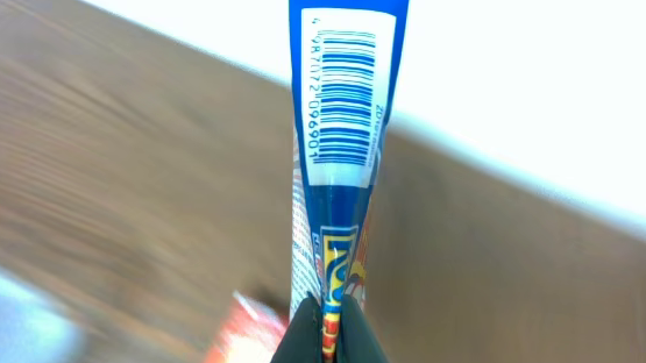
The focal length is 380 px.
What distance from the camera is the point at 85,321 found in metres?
0.33

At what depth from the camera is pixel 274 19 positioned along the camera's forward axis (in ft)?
1.39

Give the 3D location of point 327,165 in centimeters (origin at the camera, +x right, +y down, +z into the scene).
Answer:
(0.1, -0.3, 8.1)

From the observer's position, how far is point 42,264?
0.34m

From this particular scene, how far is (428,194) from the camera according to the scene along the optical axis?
477mm

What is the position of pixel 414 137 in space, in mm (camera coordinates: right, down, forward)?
(125, -59, 510)

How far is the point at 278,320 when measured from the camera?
0.36 meters

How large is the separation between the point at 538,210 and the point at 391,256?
0.766ft

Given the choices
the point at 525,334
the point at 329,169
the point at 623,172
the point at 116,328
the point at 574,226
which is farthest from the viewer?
the point at 574,226

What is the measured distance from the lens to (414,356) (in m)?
0.37

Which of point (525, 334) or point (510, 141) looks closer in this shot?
point (525, 334)

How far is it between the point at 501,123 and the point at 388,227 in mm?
184

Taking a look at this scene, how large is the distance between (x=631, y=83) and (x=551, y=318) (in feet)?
0.87

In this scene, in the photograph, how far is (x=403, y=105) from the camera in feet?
1.55

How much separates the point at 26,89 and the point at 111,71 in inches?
3.51

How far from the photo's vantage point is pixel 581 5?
324 millimetres

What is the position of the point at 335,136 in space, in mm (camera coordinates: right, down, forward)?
(3, -10, 82)

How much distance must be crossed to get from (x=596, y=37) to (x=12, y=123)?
0.59 metres

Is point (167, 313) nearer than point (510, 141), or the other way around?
point (167, 313)

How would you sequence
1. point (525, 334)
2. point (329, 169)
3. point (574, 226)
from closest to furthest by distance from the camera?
point (329, 169), point (525, 334), point (574, 226)

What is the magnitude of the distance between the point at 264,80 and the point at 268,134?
84 mm

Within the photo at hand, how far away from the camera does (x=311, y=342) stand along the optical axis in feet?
0.24

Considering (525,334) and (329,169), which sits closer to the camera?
(329,169)
